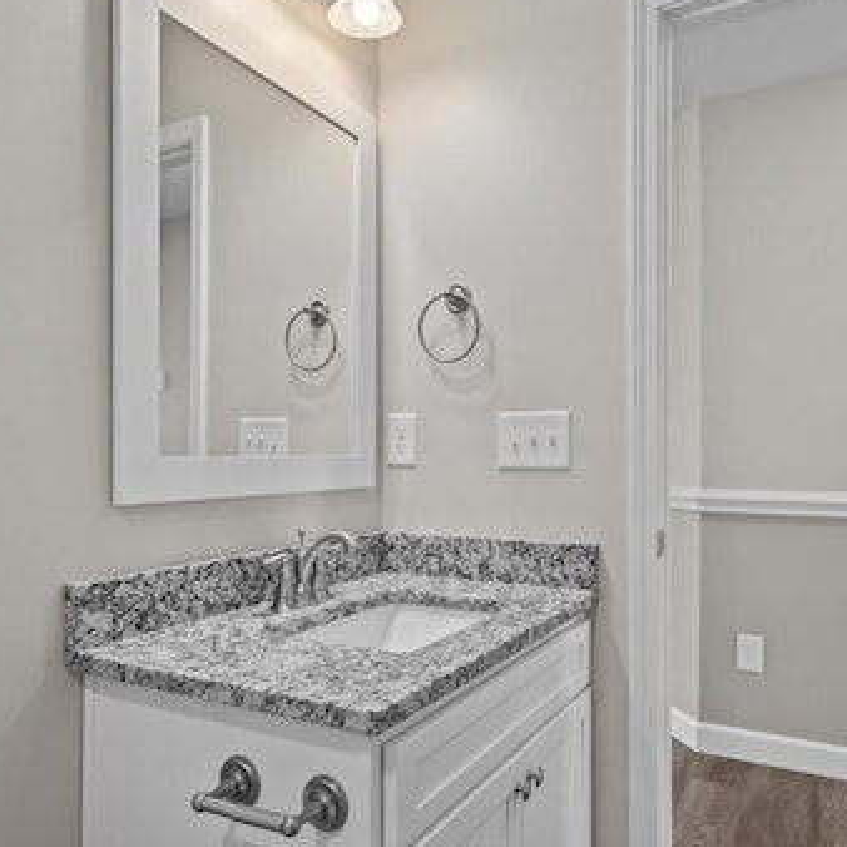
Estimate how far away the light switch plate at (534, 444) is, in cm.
177.1
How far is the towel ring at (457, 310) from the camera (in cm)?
185.0
